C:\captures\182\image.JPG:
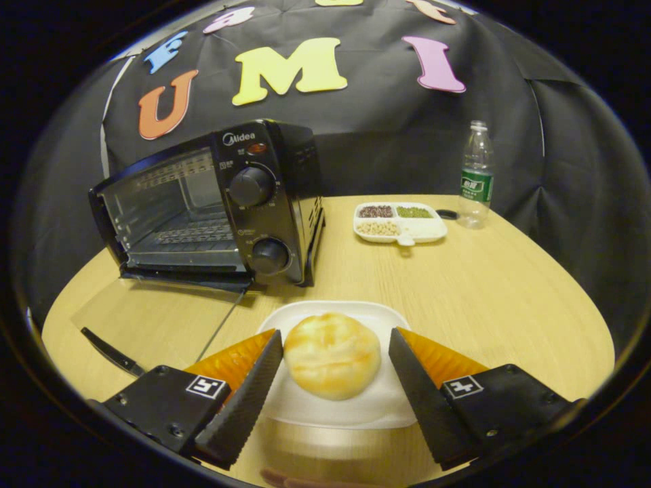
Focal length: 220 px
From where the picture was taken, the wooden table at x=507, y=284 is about 0.216 m away.
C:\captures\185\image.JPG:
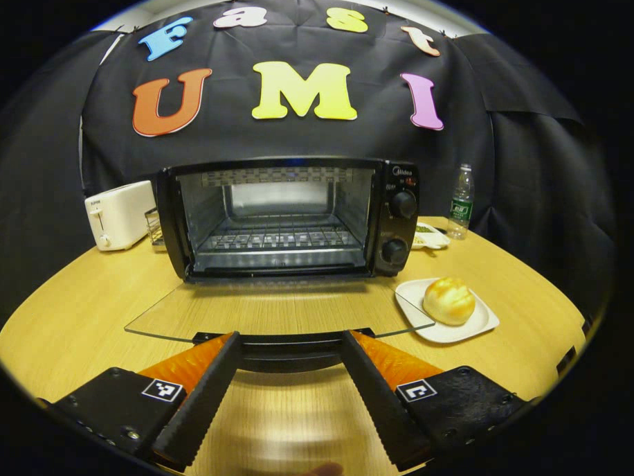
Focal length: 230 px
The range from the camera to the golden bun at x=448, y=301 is 0.215 m.
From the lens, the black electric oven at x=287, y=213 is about 0.453 m away.
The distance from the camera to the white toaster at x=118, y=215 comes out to 0.322 m.
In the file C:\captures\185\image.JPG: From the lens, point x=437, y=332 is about 0.202 m away.
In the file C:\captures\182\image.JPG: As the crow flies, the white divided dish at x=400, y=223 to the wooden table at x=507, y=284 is 0.224 m.
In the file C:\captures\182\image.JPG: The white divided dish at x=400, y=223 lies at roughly 0.380 m from the camera.
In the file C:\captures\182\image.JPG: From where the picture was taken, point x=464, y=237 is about 0.337 m away.
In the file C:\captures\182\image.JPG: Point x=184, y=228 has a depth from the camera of 0.375 m.
